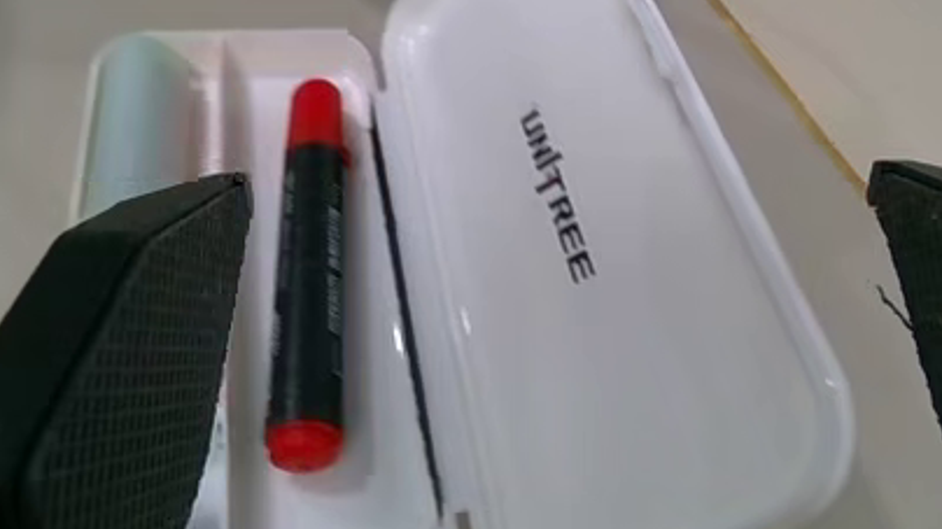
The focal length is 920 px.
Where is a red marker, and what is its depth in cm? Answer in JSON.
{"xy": [308, 273], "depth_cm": 22.3}
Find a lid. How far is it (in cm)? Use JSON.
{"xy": [591, 353], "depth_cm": 18.6}
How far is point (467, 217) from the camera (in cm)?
23.8
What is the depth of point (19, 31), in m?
0.301
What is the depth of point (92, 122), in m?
0.251
